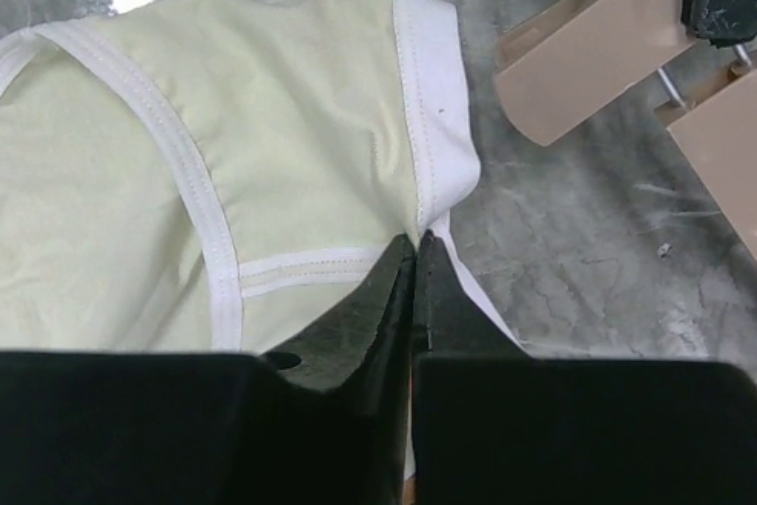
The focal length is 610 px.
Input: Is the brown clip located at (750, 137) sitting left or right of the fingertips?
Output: right
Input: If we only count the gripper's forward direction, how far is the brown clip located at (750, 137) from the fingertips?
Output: 14 mm
